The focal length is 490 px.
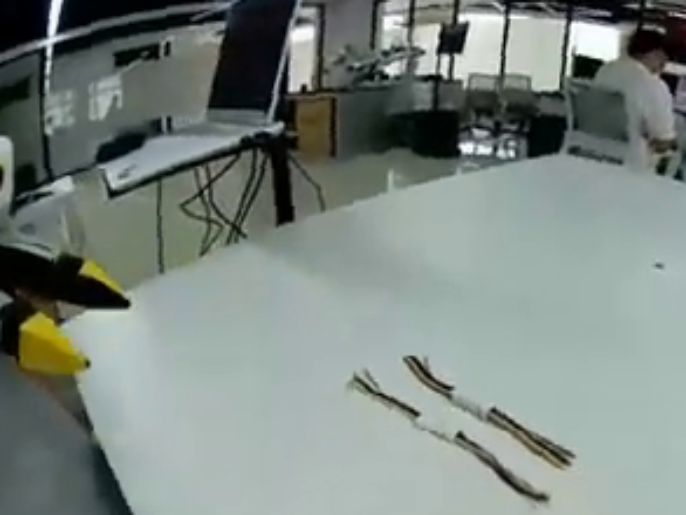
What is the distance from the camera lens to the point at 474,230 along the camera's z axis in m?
0.675

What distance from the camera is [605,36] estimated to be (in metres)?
5.137

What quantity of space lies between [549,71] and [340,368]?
20.526 feet

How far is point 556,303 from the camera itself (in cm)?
45.7

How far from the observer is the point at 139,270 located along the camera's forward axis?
2.994 meters

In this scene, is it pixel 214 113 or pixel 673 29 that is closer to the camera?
pixel 214 113

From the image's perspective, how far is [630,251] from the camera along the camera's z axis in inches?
22.60

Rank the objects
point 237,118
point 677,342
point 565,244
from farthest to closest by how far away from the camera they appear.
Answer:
point 237,118 > point 565,244 > point 677,342

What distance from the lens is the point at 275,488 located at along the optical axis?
0.288m

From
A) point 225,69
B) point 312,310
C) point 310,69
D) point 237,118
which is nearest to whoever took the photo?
point 312,310

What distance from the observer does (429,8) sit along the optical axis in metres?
6.306

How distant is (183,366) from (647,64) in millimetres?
2443

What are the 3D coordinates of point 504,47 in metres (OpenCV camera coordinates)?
(1.857, -2.833, 5.908)

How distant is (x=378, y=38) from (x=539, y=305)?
693.4 centimetres

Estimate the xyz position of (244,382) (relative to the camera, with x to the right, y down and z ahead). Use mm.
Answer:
(-86, 98, 402)

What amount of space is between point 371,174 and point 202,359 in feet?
13.858

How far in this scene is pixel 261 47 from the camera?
76.5cm

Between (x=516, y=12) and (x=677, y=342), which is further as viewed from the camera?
(x=516, y=12)

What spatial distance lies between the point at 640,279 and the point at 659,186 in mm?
576

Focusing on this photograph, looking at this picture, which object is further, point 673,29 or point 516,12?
point 516,12

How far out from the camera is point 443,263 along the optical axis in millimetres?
576

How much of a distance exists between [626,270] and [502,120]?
17.850 ft

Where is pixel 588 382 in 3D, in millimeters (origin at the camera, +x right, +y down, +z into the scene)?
(185, 94, 334)
